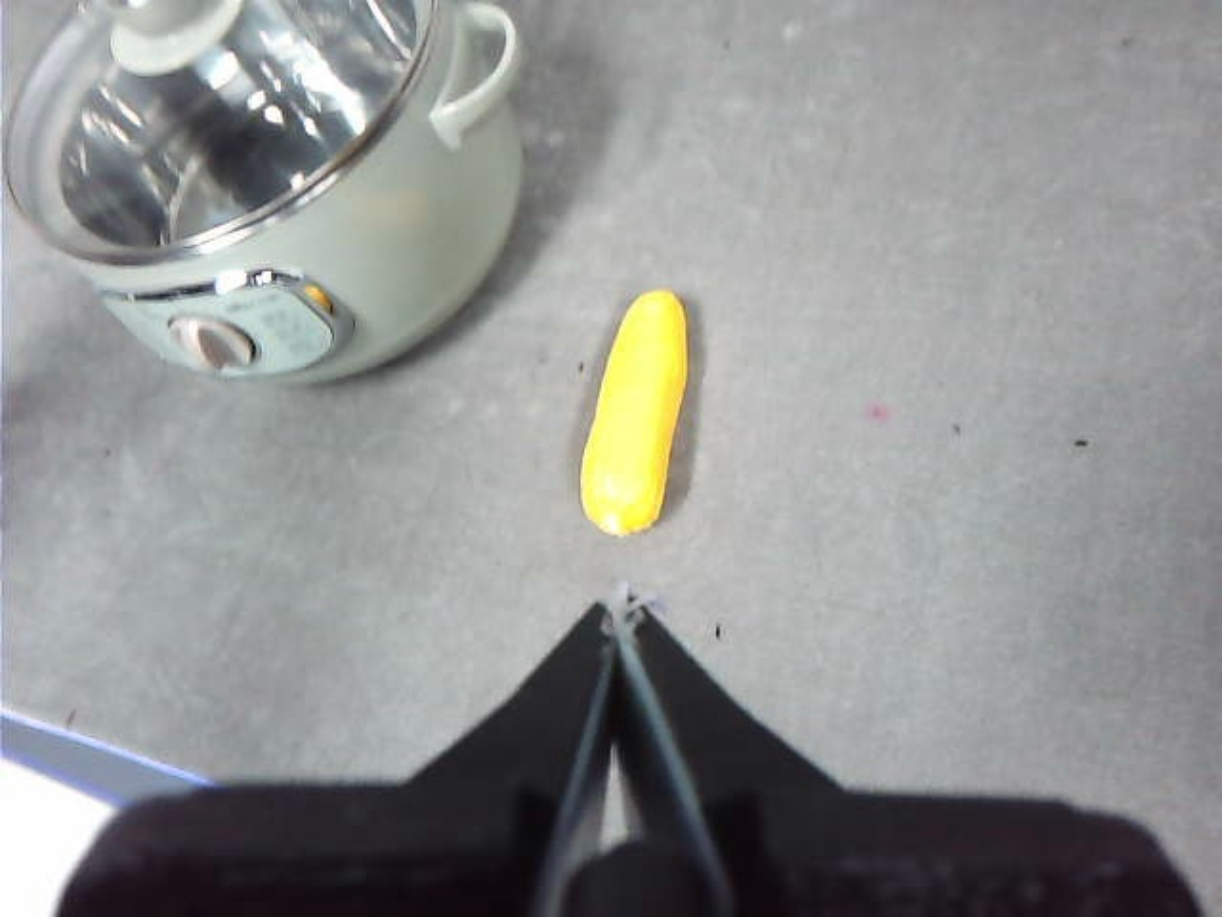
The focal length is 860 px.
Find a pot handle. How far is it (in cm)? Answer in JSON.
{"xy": [451, 115], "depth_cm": 40.6}
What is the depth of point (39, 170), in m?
0.429
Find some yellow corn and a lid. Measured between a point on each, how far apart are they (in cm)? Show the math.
Yellow corn: at (625, 459), depth ~ 40.8 cm
Lid: at (176, 123), depth ~ 49.7 cm
Gap in the image plane ~ 32.2 cm
Depth gap = 49.7 - 40.8 = 8.9 cm
Distance = sqrt(gap in the image plane**2 + depth gap**2) = sqrt(32.2**2 + 8.9**2) = 33.4 cm
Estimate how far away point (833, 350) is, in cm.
44.3
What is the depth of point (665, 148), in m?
0.524
